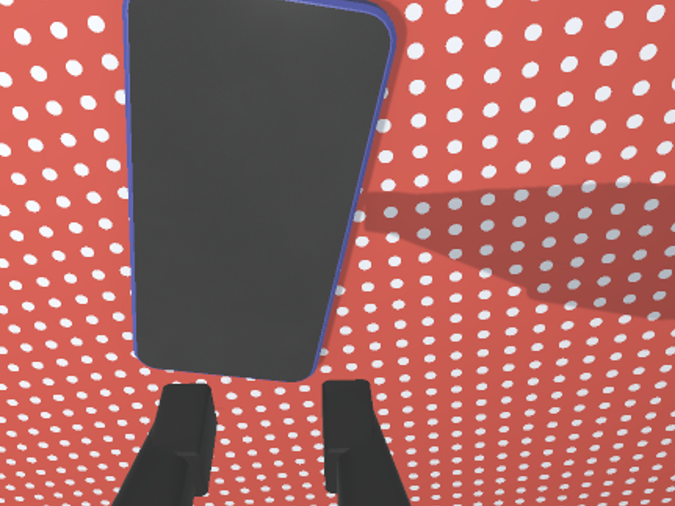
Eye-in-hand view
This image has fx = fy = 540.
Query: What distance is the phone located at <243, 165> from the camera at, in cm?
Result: Around 16.9 cm
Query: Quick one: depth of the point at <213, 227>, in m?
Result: Around 0.184 m
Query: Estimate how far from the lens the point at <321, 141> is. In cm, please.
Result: Around 16.6 cm
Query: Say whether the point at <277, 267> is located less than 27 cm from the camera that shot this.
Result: Yes
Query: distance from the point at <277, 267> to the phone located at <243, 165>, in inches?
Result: Around 1.7 in
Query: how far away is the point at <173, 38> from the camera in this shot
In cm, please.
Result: Around 14.3 cm
